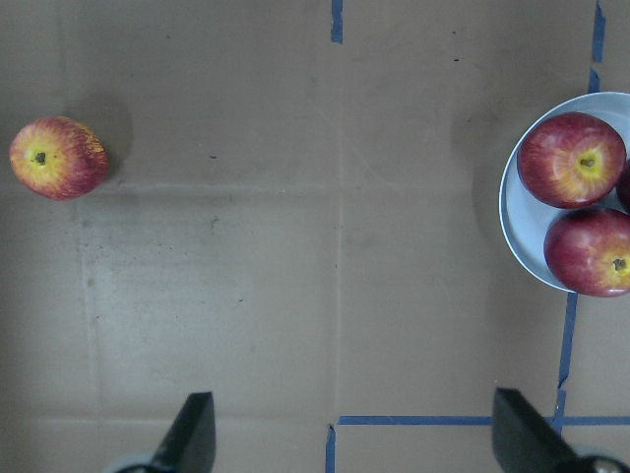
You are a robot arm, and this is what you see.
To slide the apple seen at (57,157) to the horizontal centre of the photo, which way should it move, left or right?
right

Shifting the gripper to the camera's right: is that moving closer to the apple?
no

